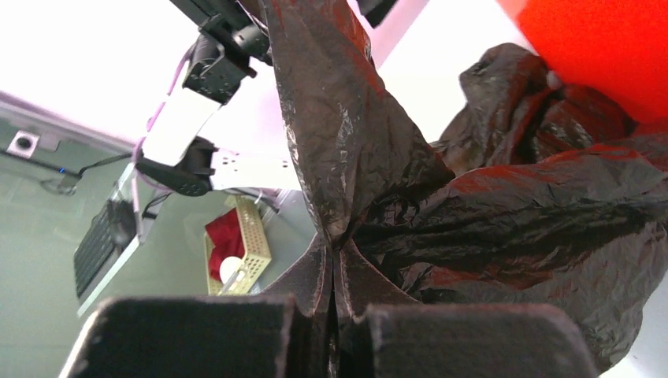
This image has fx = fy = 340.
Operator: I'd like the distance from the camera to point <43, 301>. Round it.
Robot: 115 cm
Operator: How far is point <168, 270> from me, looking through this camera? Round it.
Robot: 117 cm
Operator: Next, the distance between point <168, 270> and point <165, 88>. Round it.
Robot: 71 cm
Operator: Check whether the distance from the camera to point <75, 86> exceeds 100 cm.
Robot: No
